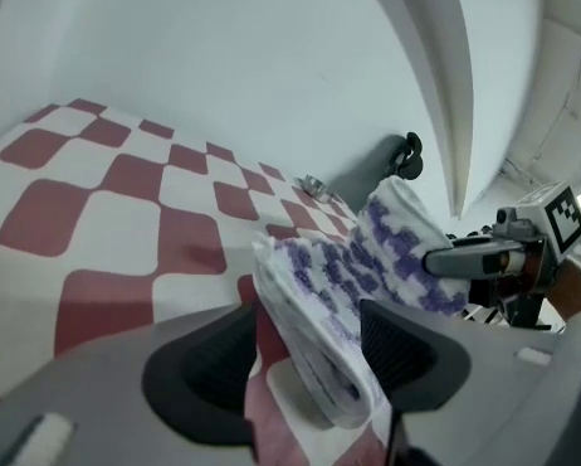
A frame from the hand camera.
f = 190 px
Q: Which is nearer in depth, the point at <142, 272> or the point at <323, 194>?
A: The point at <142, 272>.
Q: How far off is the point at <172, 146> from the point at <328, 195>?
A: 39.7 cm.
Q: Which has more distance from the camera: the point at <172, 146> or the point at <328, 195>?
A: The point at <328, 195>.
Q: Along the viewing direction, how far away is the point at <342, 161>?
A: 66.4 cm.
Q: How much farther from the camera is the point at <403, 68> than the point at <391, 359>?
A: 37.5 cm.
Q: Using depth, how far is the point at <323, 194> from the point at <342, 161>?
A: 25.0 cm.
Q: How far is the point at <142, 272> away from the point at <391, 359>?
A: 17.1 cm.
